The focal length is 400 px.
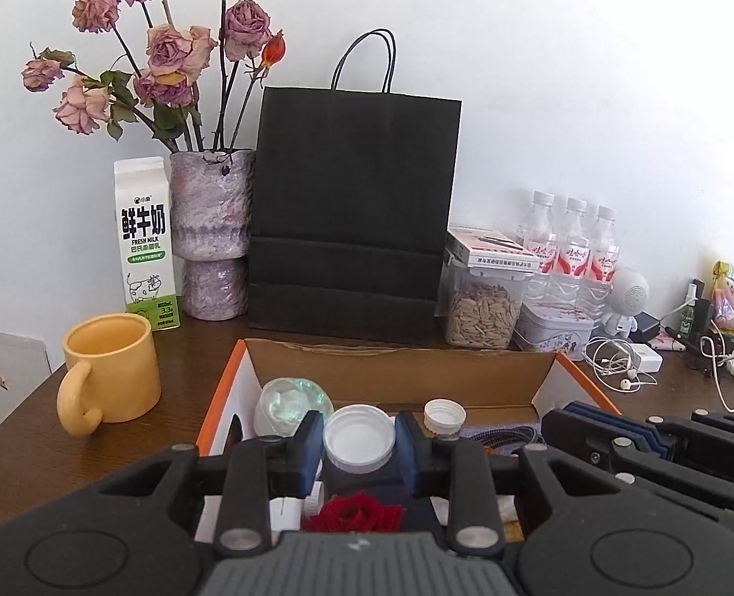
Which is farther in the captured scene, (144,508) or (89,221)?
(89,221)

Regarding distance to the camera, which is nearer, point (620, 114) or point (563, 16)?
point (563, 16)

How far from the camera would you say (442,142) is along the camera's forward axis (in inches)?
18.37

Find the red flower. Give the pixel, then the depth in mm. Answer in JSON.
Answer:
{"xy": [355, 512], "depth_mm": 203}

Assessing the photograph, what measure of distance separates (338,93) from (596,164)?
0.434 m

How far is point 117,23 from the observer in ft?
1.577

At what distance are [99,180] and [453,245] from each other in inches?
24.21

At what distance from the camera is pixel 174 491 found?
6.8 cm

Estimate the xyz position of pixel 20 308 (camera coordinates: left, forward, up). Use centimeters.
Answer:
(79.9, 67.8, -0.8)

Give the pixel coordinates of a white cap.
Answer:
(360, 438)

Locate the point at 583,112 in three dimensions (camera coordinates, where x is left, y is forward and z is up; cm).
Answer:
(-35.6, 54.7, 31.1)

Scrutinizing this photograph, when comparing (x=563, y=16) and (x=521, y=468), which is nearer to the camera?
(x=521, y=468)

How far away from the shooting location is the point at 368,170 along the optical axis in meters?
0.490

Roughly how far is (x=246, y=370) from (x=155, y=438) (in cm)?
10.9

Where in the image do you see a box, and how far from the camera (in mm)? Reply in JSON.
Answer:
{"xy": [401, 375], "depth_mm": 390}

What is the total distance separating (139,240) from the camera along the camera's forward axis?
456mm

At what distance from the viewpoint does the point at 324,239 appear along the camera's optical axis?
20.46 inches

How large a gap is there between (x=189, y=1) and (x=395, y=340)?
64.7cm

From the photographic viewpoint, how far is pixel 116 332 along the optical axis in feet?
1.212

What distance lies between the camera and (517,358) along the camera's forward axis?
1.295ft
